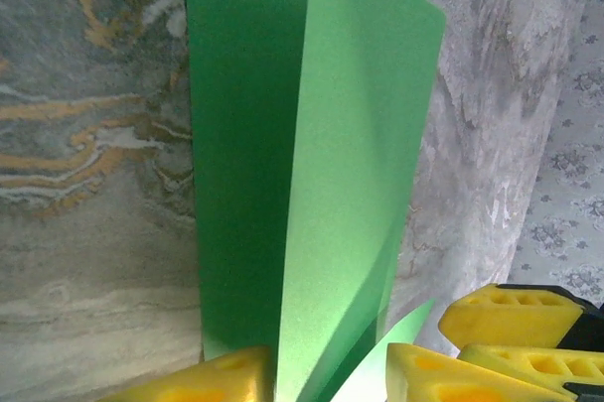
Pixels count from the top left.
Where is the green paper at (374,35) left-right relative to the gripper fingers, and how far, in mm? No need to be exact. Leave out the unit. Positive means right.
9
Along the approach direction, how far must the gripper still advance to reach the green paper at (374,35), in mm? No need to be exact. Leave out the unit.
17
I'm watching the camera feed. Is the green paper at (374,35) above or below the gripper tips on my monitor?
above
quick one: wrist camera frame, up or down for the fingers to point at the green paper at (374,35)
up
